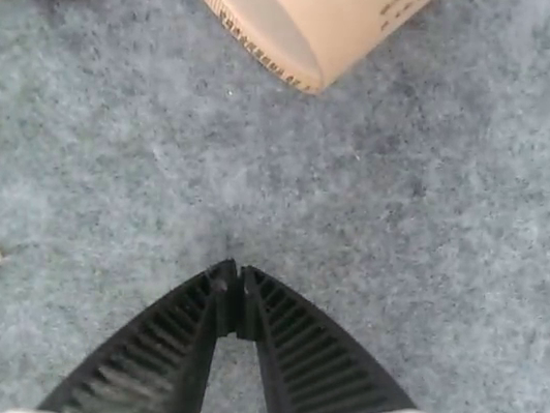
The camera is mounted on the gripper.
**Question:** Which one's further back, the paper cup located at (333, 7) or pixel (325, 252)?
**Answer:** pixel (325, 252)

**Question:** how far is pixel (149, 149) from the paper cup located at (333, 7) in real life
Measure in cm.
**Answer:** approximately 6.6 cm

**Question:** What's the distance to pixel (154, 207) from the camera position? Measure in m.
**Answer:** approximately 0.132 m

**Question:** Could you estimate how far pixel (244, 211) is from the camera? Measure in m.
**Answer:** approximately 0.137 m

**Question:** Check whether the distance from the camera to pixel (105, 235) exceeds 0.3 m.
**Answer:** no

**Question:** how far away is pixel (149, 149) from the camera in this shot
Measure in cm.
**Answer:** approximately 13.3 cm

